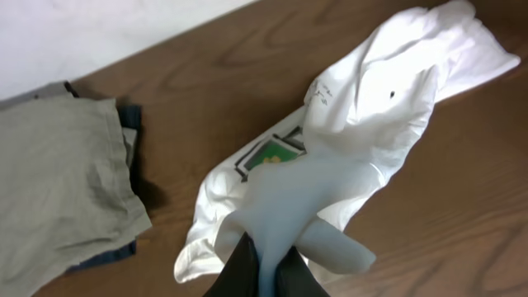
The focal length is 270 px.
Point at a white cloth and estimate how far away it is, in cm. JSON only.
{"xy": [431, 54], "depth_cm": 40.7}
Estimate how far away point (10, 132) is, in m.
0.38
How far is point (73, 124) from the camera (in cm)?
38.1
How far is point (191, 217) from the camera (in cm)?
40.4
